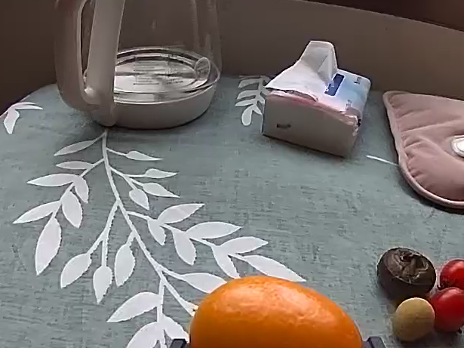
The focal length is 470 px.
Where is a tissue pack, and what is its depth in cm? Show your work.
Pixel: (312, 102)
Endpoints: (270, 81), (363, 108)
Apparent size = sqrt((363 - 270)^2 + (108 - 81)^2) = 97 px
Physical size: about 9.9 cm
Distance from the camera = focal length * physical size / apparent size = 470 * 9.9 / 97 = 48.0 cm
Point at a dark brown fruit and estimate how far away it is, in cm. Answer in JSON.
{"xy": [404, 272], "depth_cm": 30.3}
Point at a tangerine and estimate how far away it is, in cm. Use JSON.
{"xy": [275, 347], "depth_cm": 10.4}
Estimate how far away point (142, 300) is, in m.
0.276
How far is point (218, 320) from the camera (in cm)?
10.8
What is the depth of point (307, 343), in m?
0.105
